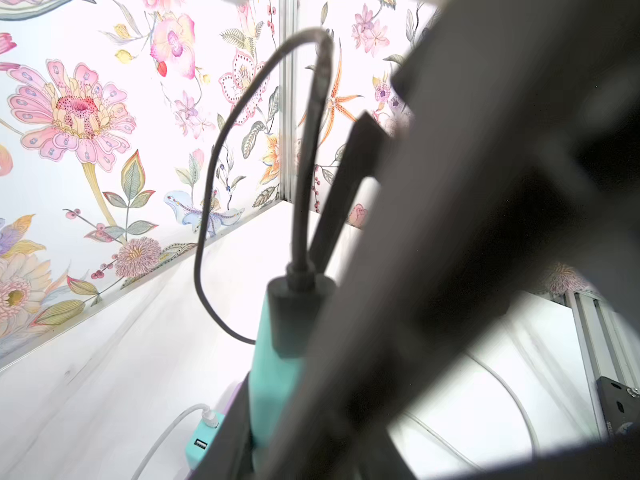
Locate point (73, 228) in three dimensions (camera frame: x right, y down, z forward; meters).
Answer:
(-0.402, -0.017, 0.411)

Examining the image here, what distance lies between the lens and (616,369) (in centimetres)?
45.0

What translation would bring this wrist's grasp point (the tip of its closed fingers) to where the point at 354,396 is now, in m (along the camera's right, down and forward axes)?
(0.012, -0.022, -0.047)

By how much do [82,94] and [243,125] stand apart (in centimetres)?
33.2

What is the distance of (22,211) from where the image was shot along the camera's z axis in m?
0.35

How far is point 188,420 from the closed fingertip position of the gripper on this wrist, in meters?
0.33

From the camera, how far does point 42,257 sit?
1.275 ft

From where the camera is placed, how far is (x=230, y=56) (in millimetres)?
564

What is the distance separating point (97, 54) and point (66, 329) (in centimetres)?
41.1

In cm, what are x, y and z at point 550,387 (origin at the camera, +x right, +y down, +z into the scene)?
(33.1, 19.9, 41.5)

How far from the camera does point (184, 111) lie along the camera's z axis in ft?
1.69

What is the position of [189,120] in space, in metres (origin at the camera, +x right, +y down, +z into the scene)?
(-0.267, -0.227, 0.526)

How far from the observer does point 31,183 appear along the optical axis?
1.154 ft

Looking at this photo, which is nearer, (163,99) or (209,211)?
(163,99)

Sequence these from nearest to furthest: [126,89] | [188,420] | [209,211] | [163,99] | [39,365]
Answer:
[188,420] < [39,365] < [126,89] < [163,99] < [209,211]

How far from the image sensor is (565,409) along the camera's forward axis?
1.289 ft

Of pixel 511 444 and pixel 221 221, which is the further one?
pixel 221 221

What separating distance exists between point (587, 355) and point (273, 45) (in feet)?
2.81

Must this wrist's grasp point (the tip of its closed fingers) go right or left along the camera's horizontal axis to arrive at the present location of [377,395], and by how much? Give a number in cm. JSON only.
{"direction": "right", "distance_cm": 1.6}

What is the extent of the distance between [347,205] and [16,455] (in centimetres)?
46.3

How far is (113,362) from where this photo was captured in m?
0.38

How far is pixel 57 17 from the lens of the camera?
1.063 feet

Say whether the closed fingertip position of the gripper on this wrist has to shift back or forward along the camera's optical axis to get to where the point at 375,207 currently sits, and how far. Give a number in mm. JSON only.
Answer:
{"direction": "back", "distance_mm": 58}

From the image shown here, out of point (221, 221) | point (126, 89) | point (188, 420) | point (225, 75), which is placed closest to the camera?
point (188, 420)

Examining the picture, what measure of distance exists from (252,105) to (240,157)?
125 millimetres

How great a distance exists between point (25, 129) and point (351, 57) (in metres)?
0.61

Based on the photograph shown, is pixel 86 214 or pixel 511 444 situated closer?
pixel 511 444
